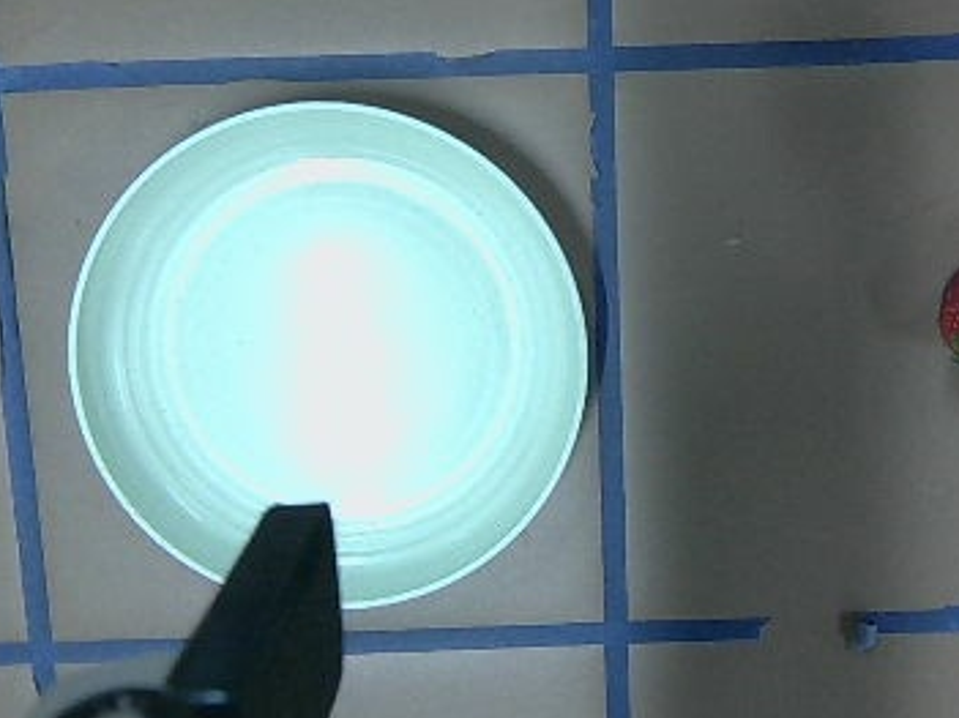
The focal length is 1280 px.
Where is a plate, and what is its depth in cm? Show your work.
Pixel: (326, 307)
Edge pixels: (74, 295), (582, 404)
Span in the image = sqrt((582 - 74)^2 + (404 - 295)^2) = 520 px
True span: about 19.6 cm
Distance from the camera = focal length * true span / span in the image = 1280 * 19.6 / 520 = 48.2 cm
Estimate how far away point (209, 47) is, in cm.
48.9
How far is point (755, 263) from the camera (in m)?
0.506
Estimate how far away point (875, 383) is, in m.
0.515
